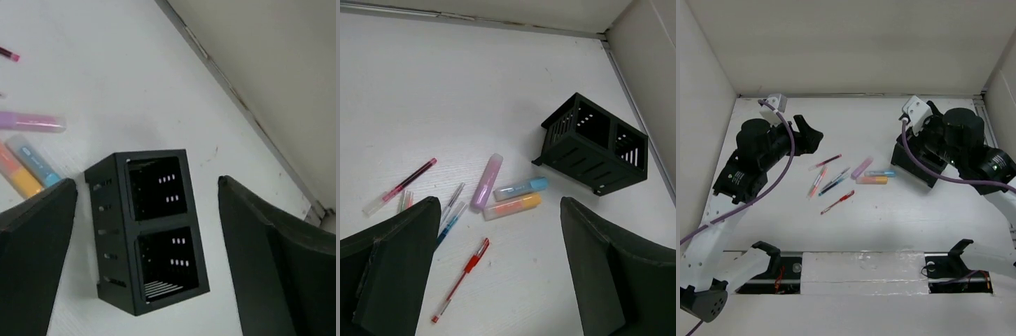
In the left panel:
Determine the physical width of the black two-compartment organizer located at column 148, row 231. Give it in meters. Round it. 0.15 meters
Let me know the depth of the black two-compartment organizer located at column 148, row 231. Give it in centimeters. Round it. 39 centimeters
